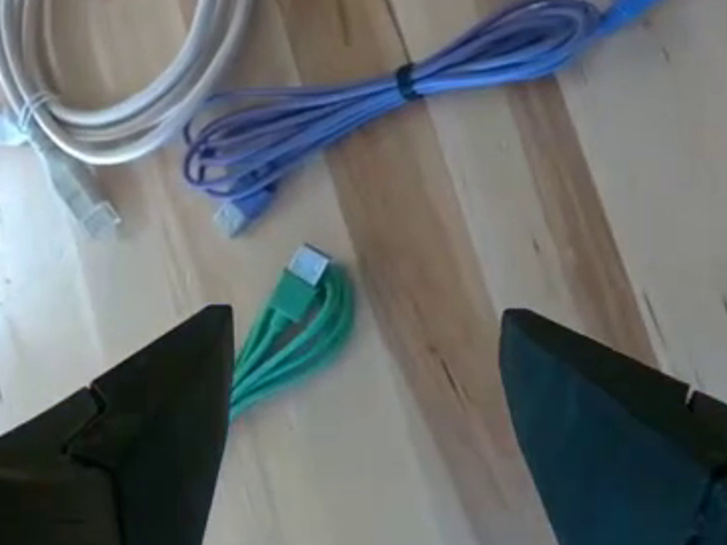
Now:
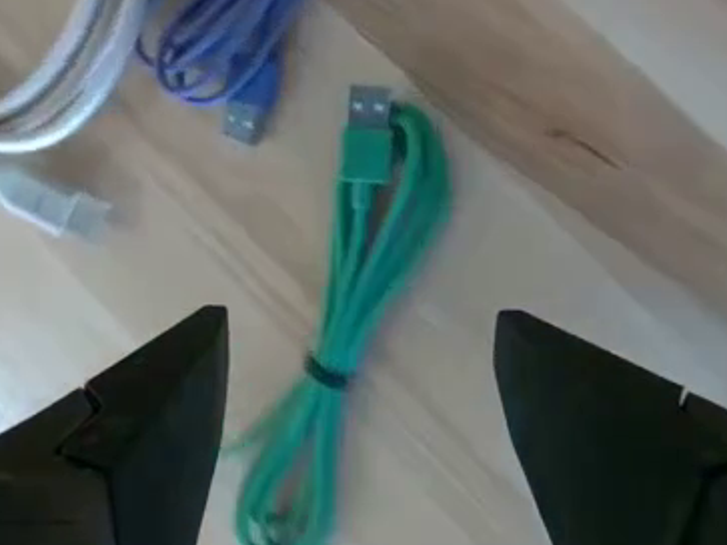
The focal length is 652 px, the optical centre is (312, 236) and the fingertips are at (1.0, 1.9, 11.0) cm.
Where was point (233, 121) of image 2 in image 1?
[226, 215]
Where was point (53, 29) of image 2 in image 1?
[140, 81]
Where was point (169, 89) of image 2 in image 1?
[189, 179]
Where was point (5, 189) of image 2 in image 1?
[54, 172]
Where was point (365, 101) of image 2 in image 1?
[309, 258]
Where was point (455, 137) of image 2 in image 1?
[364, 309]
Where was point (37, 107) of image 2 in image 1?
[103, 129]
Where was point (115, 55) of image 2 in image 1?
[174, 121]
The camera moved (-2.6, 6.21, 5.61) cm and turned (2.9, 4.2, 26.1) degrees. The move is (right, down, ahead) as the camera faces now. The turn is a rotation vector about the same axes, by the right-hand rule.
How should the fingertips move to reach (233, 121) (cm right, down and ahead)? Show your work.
In image 1: (226, 215)
Lens distortion: small
With the camera's turn undone = (226, 215) rotated by (-2.9, -4.2, -26.1) degrees = (185, 298)
Shift in y = 298 - 121 = 177 px
Pixels from centre = 298 - 236 = 62 px
Depth = (focal length · move down - pixels from centre · move ahead) / shift = (652 · 6.21 - 62 · 5.61) / 177 = (4048.92 - 347.82) / 177 = 3701.1 / 177 = 20.9 cm
Right of the camera = (x - centre x) · depth / focal length = (233 - 312) · 20.9 / 652 = -2.5 cm
Down from the camera = (y - centre y) · depth / focal length = (121 - 236) · 20.9 / 652 = -3.7 cm
Offset = (right, down, depth) - fingertips = (-2.5, -3.7, 20.9) - (1.0, 1.9, 11.0) = (-3.5, -5.6, 9.9) cm
Between the fingers? no
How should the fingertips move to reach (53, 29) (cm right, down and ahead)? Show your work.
In image 1: (140, 81)
Lens distortion: small
With the camera's turn undone = (140, 81) rotated by (-2.9, -4.2, -26.1) degrees = (46, 214)
Shift in y = 214 - 29 = 185 px
Pixels from centre = 214 - 236 = -22 px
Depth = (focal length · move down - pixels from centre · move ahead) / shift = (652 · 6.21 - (-22) · 5.61) / 185 = (4048.92 - (-123.42)) / 185 = 4172.34 / 185 = 22.6 cm
Right of the camera = (x - centre x) · depth / focal length = (53 - 312) · 22.6 / 652 = -9.0 cm
Down from the camera = (y - centre y) · depth / focal length = (29 - 236) · 22.6 / 652 = -7.2 cm
Offset = (right, down, depth) - fingertips = (-9.0, -7.2, 22.6) - (1.0, 1.9, 11.0) = (-10.0, -9.1, 11.6) cm
Between the fingers? no
